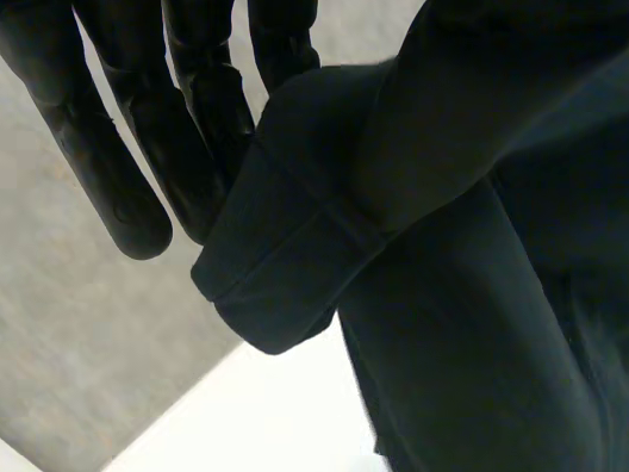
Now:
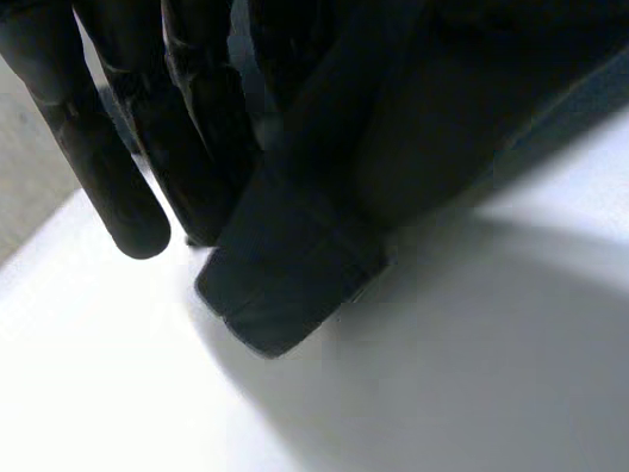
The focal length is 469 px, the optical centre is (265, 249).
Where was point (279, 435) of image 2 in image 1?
out of view
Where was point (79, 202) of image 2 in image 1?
[247, 367]
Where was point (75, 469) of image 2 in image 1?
out of view
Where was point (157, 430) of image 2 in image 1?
out of view
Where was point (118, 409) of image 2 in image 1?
out of view
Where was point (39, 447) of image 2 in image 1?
out of view
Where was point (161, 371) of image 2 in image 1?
out of view
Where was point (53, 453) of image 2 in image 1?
out of view
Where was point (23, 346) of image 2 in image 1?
out of view
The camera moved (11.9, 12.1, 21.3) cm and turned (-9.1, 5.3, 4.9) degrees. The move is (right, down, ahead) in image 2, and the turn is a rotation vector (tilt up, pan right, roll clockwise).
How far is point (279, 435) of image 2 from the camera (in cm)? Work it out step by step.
In image 1: out of view, so can't triangulate
Depth ≈ 12.4 cm
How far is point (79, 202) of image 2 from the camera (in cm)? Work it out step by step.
In image 1: (247, 367)
Lens distortion: small
With the camera's turn undone = (247, 367) rotated by (9.1, -5.3, -4.9) degrees = (211, 294)
Parallax in x = 211 − 79 = 132 px
Pixels from centre = 211 − 265 = -54 px
Depth = (focal length × move right − pixels from centre × move ahead) ÷ parallax = (469 × 11.9 − (-54) × 21.3) ÷ 132 = (5581.1 − (-1150.2)) ÷ 132 = 6731.3 ÷ 132 = 51.0 cm
